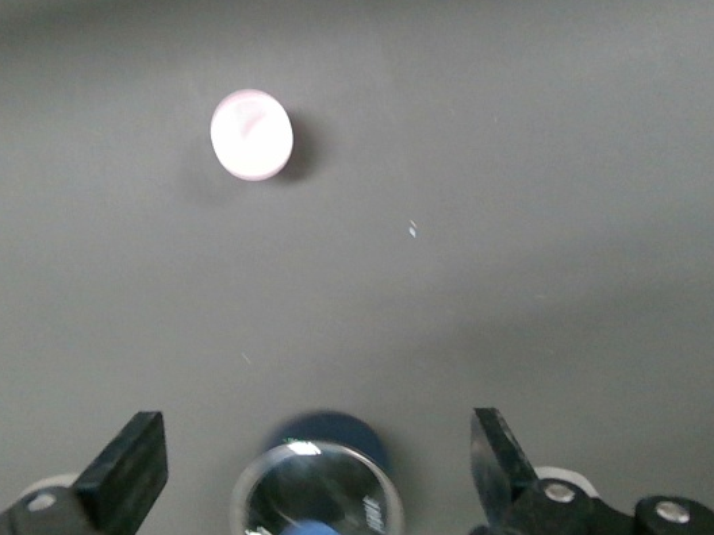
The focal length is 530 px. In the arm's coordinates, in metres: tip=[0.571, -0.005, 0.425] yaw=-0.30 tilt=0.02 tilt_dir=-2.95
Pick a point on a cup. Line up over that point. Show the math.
Cup: at (252, 134)
Where the gripper would land: (351, 265)
Error right in the picture: about -0.093 m
Error up in the picture: about 0.138 m
Picture right, in the arm's axes = (cos(yaw), sin(yaw)) = (cos(-0.30), sin(-0.30)) = (0.955, -0.296)
Picture up, in the arm's axes = (-sin(yaw), cos(yaw)) = (0.296, 0.955)
Move = error right * picture right + error up * picture up = -0.093 * (0.955, -0.296) + 0.138 * (0.296, 0.955) = (-0.048, 0.159) m
Target = tip + move = (0.571, -0.005) + (-0.048, 0.159) = (0.523, 0.154) m
Length of the move = sqrt((-0.048)^2 + 0.159^2) = 0.166 m
Lined up before the move (within 0.02 m)? 0.166 >= 0.02, so no
